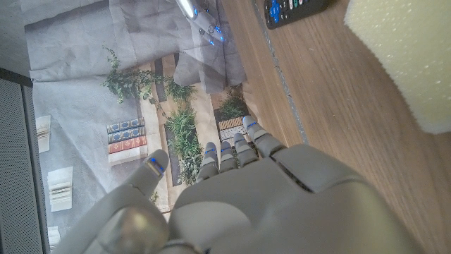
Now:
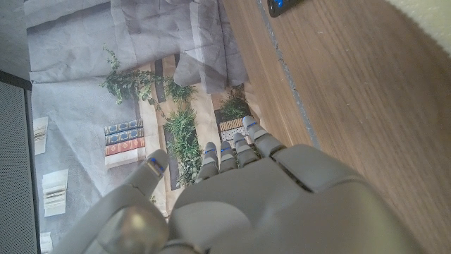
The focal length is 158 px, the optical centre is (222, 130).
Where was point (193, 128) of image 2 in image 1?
[193, 126]
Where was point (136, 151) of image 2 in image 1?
[138, 149]
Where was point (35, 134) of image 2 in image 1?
[38, 132]
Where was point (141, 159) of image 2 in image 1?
[144, 156]
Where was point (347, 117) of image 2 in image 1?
[333, 126]
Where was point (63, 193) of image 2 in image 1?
[69, 190]
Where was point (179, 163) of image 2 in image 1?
[180, 160]
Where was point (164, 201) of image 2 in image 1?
[166, 196]
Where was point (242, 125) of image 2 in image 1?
[240, 124]
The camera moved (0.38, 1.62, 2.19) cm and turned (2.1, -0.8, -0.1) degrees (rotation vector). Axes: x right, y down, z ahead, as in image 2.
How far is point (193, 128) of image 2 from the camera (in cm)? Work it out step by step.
In image 1: (193, 126)
Lens distortion: small
With the camera's turn undone = (193, 126) rotated by (-2.1, 0.8, 0.1) degrees = (195, 132)
Parallax in y = 132 − 128 = 4 px, too small to triangulate
Depth by eye ≈ 53.1 cm
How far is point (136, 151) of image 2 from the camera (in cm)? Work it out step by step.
In image 1: (138, 149)
Lens distortion: small
With the camera's turn undone = (138, 149) rotated by (-2.1, 0.8, 0.1) degrees = (140, 155)
Parallax in x = 140 − 136 = 4 px, too small to triangulate
Depth by eye ≈ 53.3 cm
